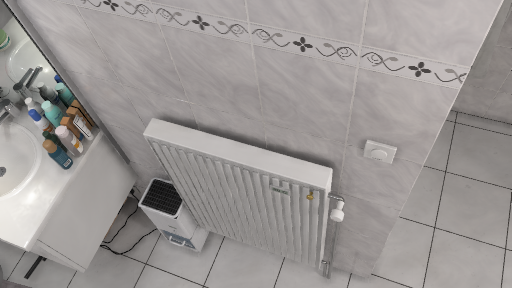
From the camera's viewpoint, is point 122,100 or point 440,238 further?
point 440,238

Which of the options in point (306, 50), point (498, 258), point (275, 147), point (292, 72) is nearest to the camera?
point (306, 50)

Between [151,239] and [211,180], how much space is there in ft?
3.405

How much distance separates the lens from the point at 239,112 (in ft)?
4.280

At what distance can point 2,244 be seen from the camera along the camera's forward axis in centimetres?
253.3

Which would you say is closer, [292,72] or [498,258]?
[292,72]

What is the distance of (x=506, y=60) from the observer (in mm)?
2235

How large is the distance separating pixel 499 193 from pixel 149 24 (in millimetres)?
2125

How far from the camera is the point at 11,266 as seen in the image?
246.0 centimetres

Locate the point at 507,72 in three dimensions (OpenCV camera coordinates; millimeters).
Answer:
(1307, -371, 2297)

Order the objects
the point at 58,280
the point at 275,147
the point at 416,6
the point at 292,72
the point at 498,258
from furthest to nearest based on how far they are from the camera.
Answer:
the point at 58,280 → the point at 498,258 → the point at 275,147 → the point at 292,72 → the point at 416,6

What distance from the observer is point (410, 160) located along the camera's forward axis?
1186mm

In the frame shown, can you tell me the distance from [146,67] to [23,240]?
2.668 feet

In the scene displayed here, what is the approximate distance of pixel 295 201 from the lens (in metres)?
1.468

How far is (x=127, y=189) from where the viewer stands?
213.4 centimetres

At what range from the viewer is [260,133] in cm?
136.6

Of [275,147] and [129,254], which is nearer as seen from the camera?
[275,147]

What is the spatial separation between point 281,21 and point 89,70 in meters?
0.780

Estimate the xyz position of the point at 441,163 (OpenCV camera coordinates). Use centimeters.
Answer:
(105.8, 11.1, 252.1)

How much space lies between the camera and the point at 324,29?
898mm

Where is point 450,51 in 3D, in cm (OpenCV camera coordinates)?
(36.4, -17.3, 82.7)

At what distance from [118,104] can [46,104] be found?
0.992ft

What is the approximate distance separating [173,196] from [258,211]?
0.503 metres
